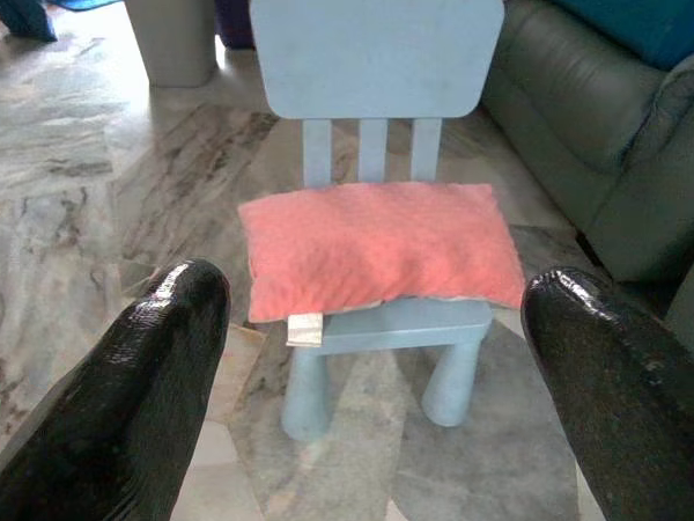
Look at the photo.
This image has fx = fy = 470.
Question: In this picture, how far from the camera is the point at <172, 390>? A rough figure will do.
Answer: Depth: 0.07 m.

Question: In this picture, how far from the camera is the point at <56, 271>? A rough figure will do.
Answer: Depth: 1.08 m.

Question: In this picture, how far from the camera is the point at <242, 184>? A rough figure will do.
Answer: Depth: 1.35 m.

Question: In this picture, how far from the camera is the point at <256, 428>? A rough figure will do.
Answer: Depth: 0.86 m.

